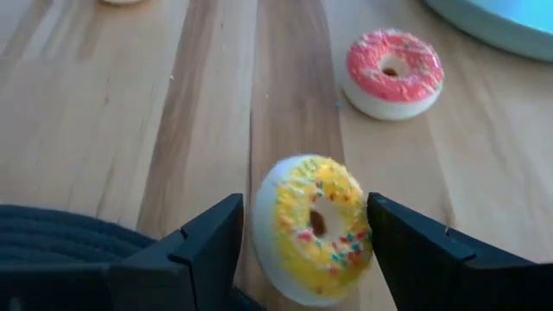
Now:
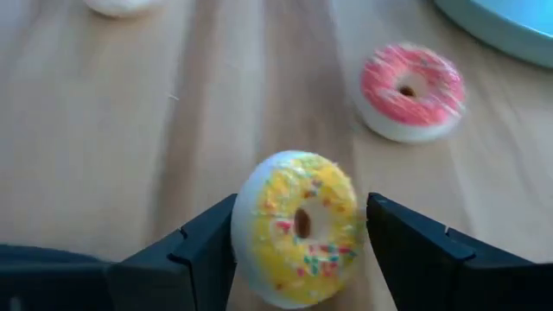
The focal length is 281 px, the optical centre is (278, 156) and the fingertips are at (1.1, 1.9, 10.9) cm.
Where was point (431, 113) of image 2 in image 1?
[411, 91]
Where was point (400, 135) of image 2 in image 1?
[382, 112]
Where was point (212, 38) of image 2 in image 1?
[210, 26]
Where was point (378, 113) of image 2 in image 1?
[362, 92]
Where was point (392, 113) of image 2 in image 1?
[376, 92]
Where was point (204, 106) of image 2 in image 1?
[200, 88]
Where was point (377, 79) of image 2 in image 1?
[362, 61]
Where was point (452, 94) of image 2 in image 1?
[431, 73]
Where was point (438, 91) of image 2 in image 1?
[418, 71]
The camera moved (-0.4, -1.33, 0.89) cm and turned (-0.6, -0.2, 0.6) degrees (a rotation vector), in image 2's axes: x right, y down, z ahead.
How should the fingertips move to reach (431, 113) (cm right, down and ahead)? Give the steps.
Match in image 1: (411, 91)
Lens distortion: small
Corrected for the turn = (411, 91) rotated by (0.6, 0.2, -0.6) degrees = (412, 86)
Parallax in y = 86 − 113 = -27 px
Pixels from centre = 86 − 156 = -70 px
Depth = (focal length × move down − pixels from centre × move ahead) / parallax = (281 × (-1.33) − (-70) × 0.89) / (-27) = (-373.73 − (-62.3)) / (-27) = -311.43 / (-27) = 11.5 cm
Right of the camera = (x − centre x) × depth / focal length = (431 − 278) × 11.5 / 281 = 6.3 cm
Down from the camera = (y − centre y) × depth / focal length = (113 − 156) × 11.5 / 281 = -1.8 cm
From the fingertips = (right, down, depth) − fingertips = (6.3, -1.8, 11.5) − (1.1, 1.9, 10.9) = (5.2, -3.7, 0.6) cm
Would the fingertips close on that exact spot? no
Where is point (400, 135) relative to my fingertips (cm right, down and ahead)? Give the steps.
Match in image 1: (382, 112)
Lens distortion: small
Corrected for the turn = (382, 112) rotated by (0.6, 0.2, -0.6) degrees = (383, 108)
Parallax in y = 108 − 135 = -27 px
Pixels from centre = 108 − 156 = -48 px
Depth = (focal length × move down − pixels from centre × move ahead) / parallax = (281 × (-1.33) − (-48) × 0.89) / (-27) = (-373.73 − (-42.72)) / (-27) = -331.01 / (-27) = 12.3 cm
Right of the camera = (x − centre x) × depth / focal length = (400 − 278) × 12.3 / 281 = 5.3 cm
Down from the camera = (y − centre y) × depth / focal length = (135 − 156) × 12.3 / 281 = -0.9 cm
From the fingertips = (right, down, depth) − fingertips = (5.3, -0.9, 12.3) − (1.1, 1.9, 10.9) = (4.2, -2.8, 1.4) cm
Would the fingertips close on that exact spot? no
